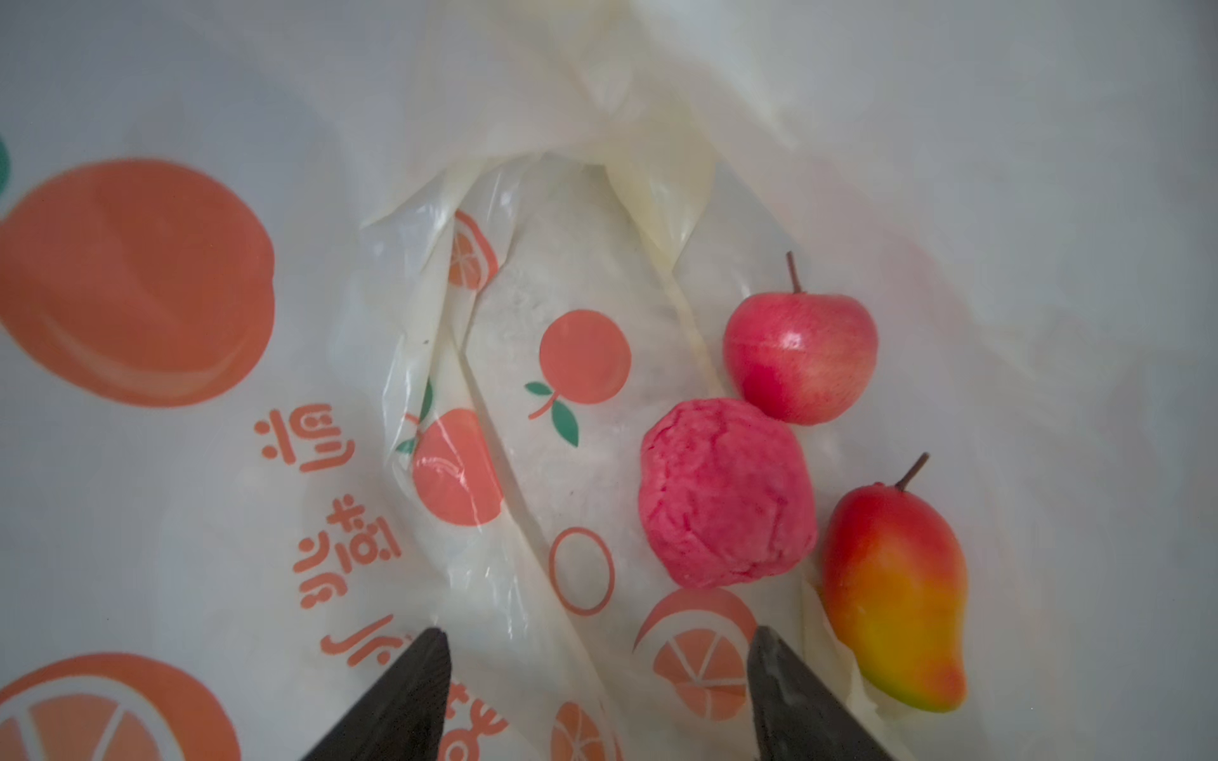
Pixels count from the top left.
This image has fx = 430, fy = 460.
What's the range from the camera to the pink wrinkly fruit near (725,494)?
5.7 inches
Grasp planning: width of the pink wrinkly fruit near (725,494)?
2.4 inches
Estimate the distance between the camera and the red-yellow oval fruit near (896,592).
7.2 inches
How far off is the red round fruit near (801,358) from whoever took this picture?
7.6 inches
